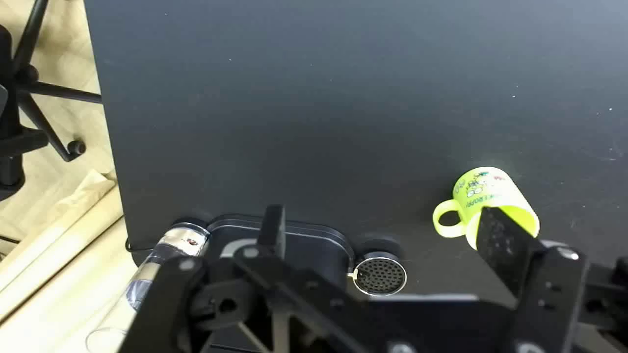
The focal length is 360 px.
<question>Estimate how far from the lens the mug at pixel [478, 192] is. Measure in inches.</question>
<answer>19.0 in</answer>
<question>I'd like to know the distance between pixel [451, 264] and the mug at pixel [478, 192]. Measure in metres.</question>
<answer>0.192 m</answer>
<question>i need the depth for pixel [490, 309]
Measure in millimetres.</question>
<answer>93 mm</answer>
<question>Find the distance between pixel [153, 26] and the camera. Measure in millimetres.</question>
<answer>477 mm</answer>
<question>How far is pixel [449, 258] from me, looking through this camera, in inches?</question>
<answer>24.3 in</answer>
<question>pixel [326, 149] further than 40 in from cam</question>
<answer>No</answer>
